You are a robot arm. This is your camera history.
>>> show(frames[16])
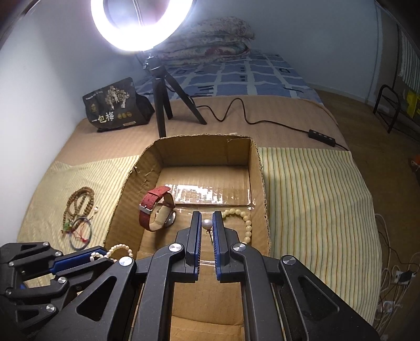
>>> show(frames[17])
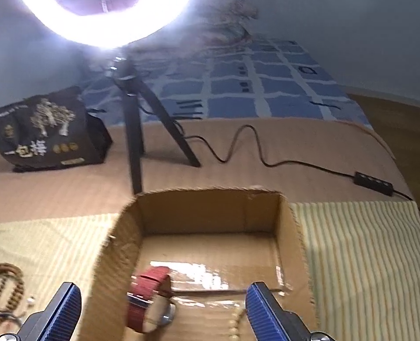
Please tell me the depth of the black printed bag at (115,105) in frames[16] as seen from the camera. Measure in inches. 15.2 in
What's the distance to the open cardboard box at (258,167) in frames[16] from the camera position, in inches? 7.6 in
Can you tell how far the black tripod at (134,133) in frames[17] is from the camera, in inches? 13.6 in
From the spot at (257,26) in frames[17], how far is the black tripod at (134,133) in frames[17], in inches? 51.7 in
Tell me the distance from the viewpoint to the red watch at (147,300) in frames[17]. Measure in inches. 7.4 in
